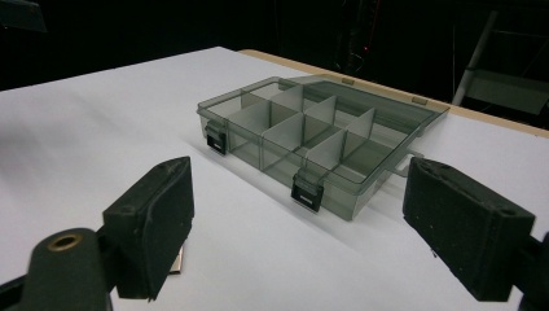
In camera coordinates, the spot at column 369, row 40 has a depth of 68.9 inches.
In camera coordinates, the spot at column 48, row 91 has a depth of 16.8 inches.
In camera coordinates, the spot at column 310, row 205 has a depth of 9.1 inches.
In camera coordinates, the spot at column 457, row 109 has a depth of 17.6 inches.
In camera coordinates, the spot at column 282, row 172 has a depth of 9.9 inches.
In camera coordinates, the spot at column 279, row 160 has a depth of 9.7 inches.
